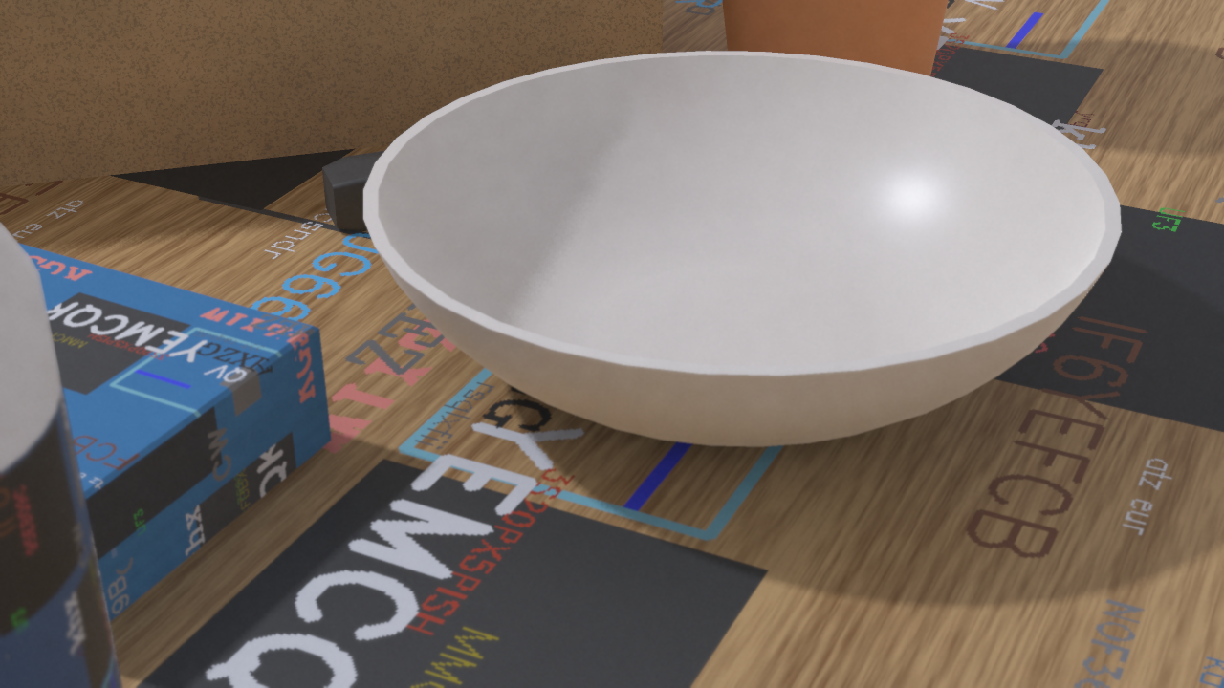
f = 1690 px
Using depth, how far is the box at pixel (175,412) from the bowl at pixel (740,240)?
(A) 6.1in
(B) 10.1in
(A)
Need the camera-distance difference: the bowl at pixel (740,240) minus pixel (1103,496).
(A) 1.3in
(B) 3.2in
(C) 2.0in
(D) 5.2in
(B)
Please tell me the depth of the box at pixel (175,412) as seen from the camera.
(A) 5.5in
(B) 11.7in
(B)
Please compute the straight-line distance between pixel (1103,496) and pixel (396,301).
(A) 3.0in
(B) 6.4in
(B)
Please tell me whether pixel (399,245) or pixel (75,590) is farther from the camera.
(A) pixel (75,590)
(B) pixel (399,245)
(B)
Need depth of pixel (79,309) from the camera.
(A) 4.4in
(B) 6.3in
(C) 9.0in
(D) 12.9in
(D)
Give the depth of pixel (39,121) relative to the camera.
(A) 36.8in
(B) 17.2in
(B)
